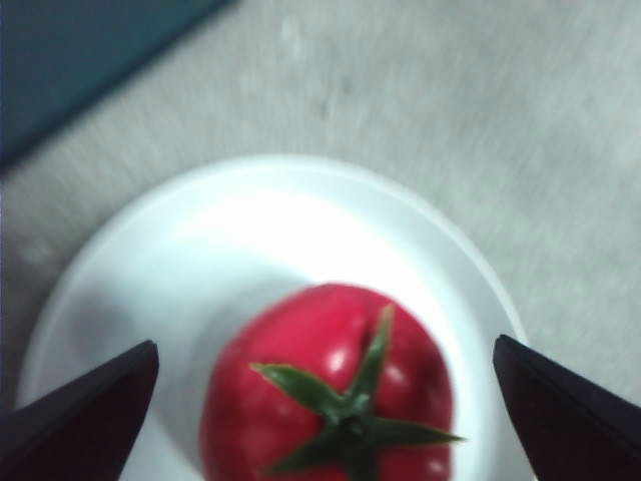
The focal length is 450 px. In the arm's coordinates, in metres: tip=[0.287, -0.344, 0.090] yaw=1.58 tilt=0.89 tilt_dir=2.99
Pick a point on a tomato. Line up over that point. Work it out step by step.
Tomato: pixel (328, 391)
Spot straight below the gripper: (329, 353)
Error right in the picture ≈ -0.001 m
Error up in the picture ≈ -0.010 m
Picture right, in the arm's axes = (cos(yaw), sin(yaw)) = (cos(1.58), sin(1.58)) = (-0.009, 1.000)
Picture up, in the arm's axes = (-sin(yaw), cos(yaw)) = (-1.000, -0.009)
Move = error right × picture right + error up × picture up = -0.001 × (-0.009, 1.000) + (-0.010) × (-1.000, -0.009) = (0.010, -0.001) m
New position = tip + move = (0.287, -0.344) + (0.010, -0.001) = (0.297, -0.345) m
Length of the move = √(0.010² + (-0.001)²) = 0.010 m
Lined up before the move (within 0.02 m)? 0.010 < 0.02, so yes
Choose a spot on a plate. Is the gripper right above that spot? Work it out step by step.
Plate: pixel (238, 232)
Spot straight below the gripper: (329, 353)
Error right in the picture ≈ -0.030 m
Error up in the picture ≈ 0.066 m
Picture right, in the arm's axes = (cos(yaw), sin(yaw)) = (cos(1.58), sin(1.58)) = (-0.009, 1.000)
Picture up, in the arm's axes = (-sin(yaw), cos(yaw)) = (-1.000, -0.009)
Move = error right × picture right + error up × picture up = -0.030 × (-0.009, 1.000) + 0.066 × (-1.000, -0.009) = (-0.066, -0.031) m
New position = tip + move = (0.287, -0.344) + (-0.066, -0.031) = (0.221, -0.375) m
Length of the move = √((-0.066)² + (-0.031)²) = 0.073 m
Lined up (within 0.02 m)? 0.073 ≥ 0.02, so no
